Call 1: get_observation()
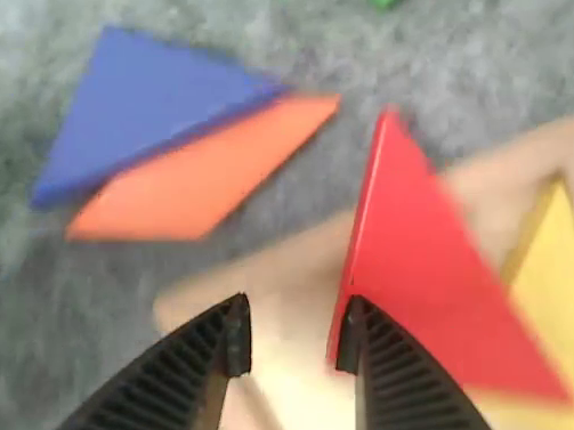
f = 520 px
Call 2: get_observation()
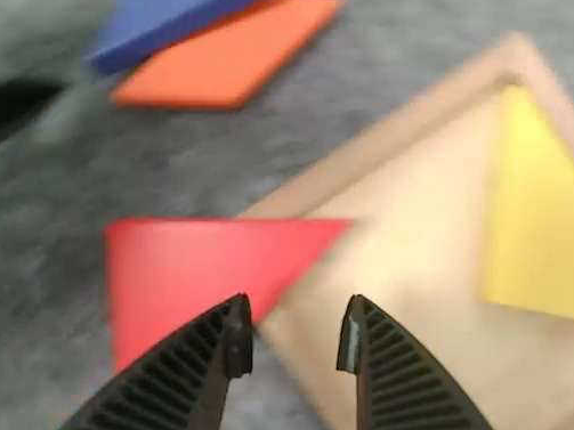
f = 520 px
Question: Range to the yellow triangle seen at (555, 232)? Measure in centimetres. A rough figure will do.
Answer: 17 centimetres from the camera.

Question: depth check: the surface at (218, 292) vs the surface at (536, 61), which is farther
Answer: I'd go with the surface at (536, 61).

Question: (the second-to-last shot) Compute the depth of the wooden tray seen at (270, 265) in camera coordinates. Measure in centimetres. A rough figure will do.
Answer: Maybe 15 centimetres.

